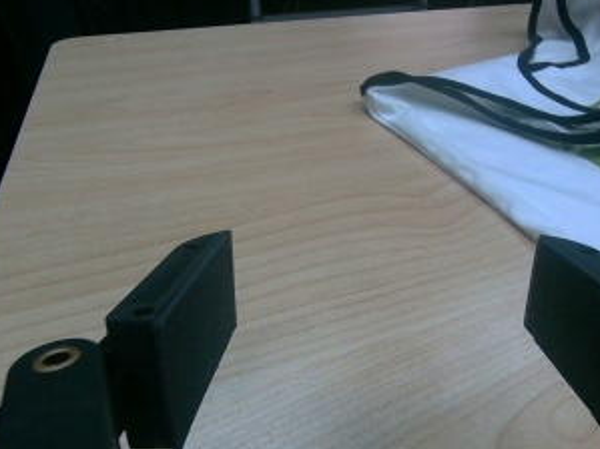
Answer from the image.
How far is pixel (145,219) from me, looking through this camera? No need to be exact. Tell me briefly. -> Estimated at 211 millimeters.
How much distance separates the camera from pixel (300,251)? No need to be exact. Tell me briefly. -> Roughly 189 millimeters.
Distance of pixel (304,339) from the lens? No need to be exact. Tell me briefly. -> Approximately 153 millimeters.
Say whether pixel (241,379) is located less than 60 millimeters from the camera that shot this. -> No.
Give me the range from the camera to pixel (546,343). No need to be exact. Tell me briefly. -> It's 88 millimeters away.
